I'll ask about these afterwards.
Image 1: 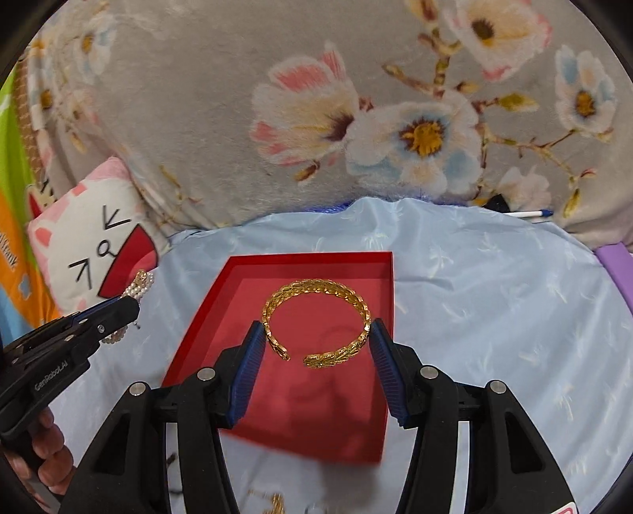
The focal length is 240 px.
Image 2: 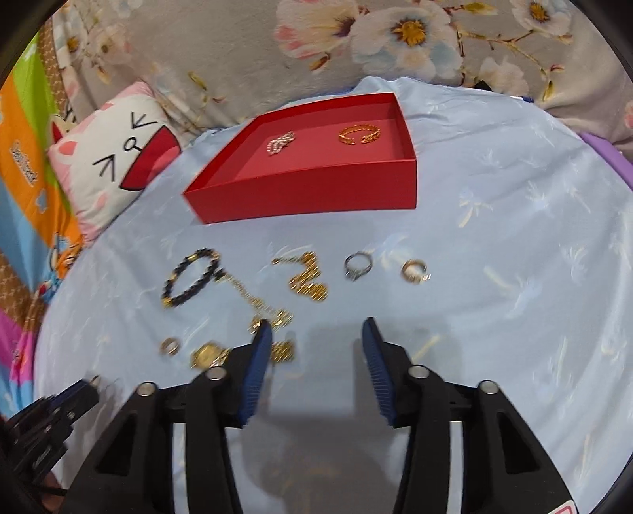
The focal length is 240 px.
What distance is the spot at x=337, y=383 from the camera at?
Roughly 12.8 cm from the viewpoint.
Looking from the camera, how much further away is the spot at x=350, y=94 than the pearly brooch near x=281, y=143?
The gap is 6.2 cm.
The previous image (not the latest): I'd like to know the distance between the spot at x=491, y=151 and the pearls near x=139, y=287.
They're about 47.1 cm apart.
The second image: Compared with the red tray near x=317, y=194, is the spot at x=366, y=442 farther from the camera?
nope
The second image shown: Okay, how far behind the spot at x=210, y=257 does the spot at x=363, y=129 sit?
Roughly 9.5 cm.
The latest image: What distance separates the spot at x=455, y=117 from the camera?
Approximately 28.5 cm.
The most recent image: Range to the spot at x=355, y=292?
16.4 cm.
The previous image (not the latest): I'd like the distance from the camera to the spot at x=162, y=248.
Approximately 49.6 cm.
